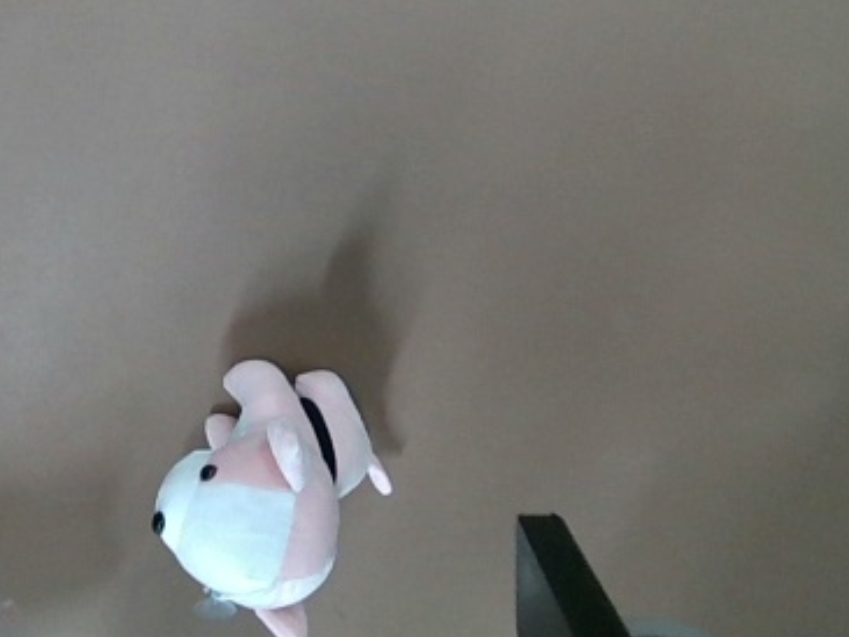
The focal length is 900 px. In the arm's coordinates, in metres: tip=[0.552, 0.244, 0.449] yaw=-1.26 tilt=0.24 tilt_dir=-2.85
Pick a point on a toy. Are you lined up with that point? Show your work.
Toy: at (245, 507)
Spot straight below the gripper: (287, 54)
Gap right in the picture ≈ -0.027 m
Gap up in the picture ≈ -0.239 m
Picture right, in the arm's axes = (cos(yaw), sin(yaw)) = (cos(-1.26), sin(-1.26)) = (0.306, -0.952)
Picture up, in the arm's axes = (-sin(yaw), cos(yaw)) = (0.952, 0.306)
Move = gap right × picture right + gap up × picture up = -0.027 × (0.306, -0.952) + (-0.239) × (0.952, 0.306) = (-0.236, -0.047) m
Target = tip + move = (0.552, 0.244) + (-0.236, -0.047) = (0.316, 0.197) m
Distance to move = √((-0.236)² + (-0.047)²) = 0.241 m
Lined up (within 0.02 m)? 0.241 ≥ 0.02, so no
